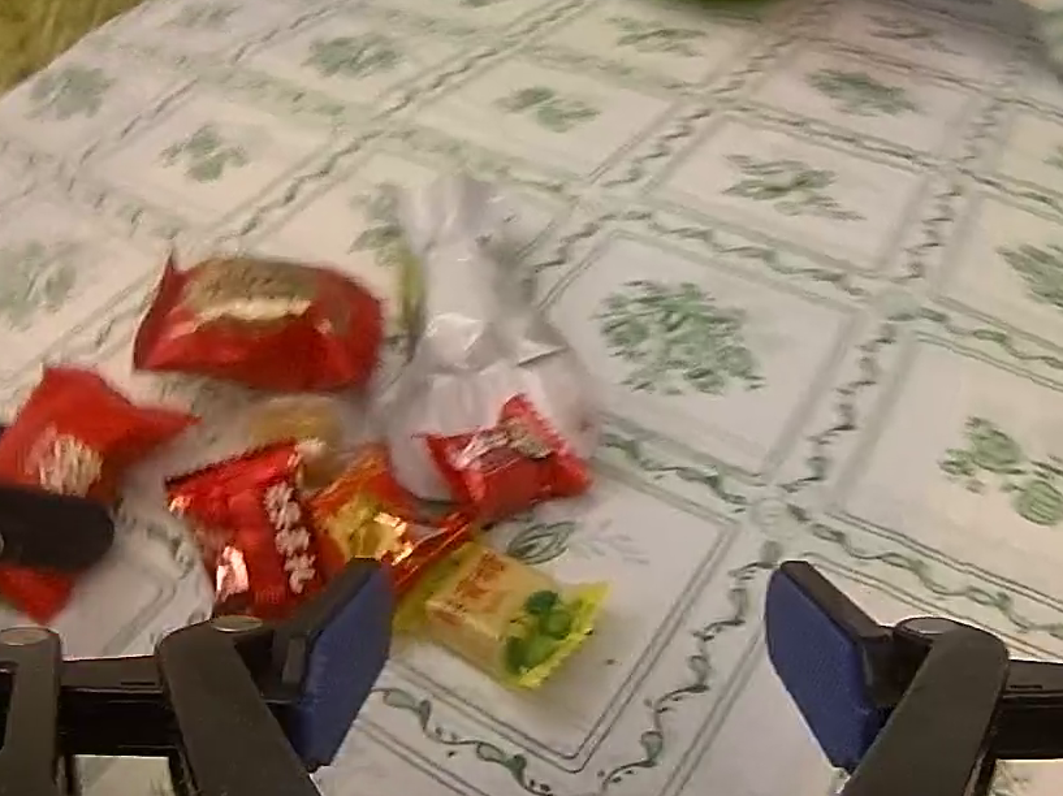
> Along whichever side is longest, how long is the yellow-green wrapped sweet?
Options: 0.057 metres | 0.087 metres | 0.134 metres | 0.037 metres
0.037 metres
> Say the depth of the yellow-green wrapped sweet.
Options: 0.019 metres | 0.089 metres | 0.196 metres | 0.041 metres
0.196 metres
